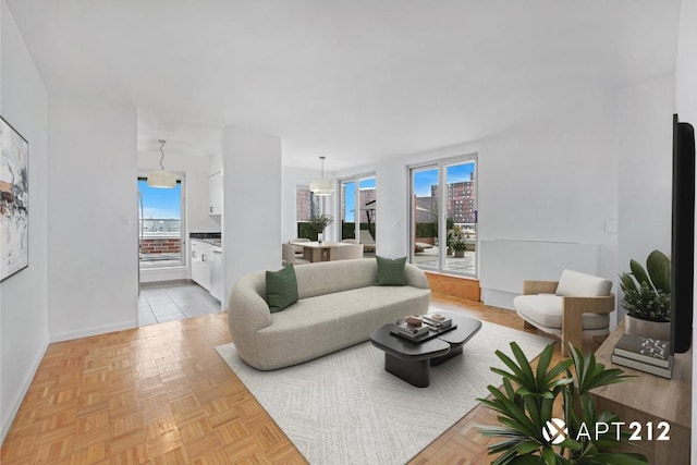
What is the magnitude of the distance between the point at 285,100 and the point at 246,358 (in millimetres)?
2669

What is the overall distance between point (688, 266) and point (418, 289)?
113 inches

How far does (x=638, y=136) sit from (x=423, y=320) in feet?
8.99

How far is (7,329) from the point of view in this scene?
2041mm

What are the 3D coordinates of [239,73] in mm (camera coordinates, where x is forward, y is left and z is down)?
(2850, 996, -1447)

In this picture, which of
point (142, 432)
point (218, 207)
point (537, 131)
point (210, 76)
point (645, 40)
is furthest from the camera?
point (218, 207)

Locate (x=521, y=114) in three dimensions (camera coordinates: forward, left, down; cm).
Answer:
(392, -216, -147)

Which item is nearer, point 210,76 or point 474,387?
point 474,387

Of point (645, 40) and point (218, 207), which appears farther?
point (218, 207)

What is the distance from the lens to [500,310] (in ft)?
15.1

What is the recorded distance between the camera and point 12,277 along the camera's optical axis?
2.14 metres

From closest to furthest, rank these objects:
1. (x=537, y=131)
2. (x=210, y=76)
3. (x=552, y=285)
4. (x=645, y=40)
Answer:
(x=645, y=40), (x=210, y=76), (x=552, y=285), (x=537, y=131)

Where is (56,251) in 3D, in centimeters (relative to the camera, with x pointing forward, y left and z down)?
(333, 311, 20)

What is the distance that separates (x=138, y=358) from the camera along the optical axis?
2916mm

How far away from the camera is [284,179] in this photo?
25.1 feet

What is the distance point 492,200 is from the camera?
4957 millimetres

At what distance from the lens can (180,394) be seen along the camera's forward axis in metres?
2.32

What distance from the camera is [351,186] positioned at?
318 inches

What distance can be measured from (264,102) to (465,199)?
3.74 metres

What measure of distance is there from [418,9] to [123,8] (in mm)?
1879

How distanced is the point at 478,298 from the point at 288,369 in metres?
3.57

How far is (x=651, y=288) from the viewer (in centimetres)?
229

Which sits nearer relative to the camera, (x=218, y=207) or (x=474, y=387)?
(x=474, y=387)
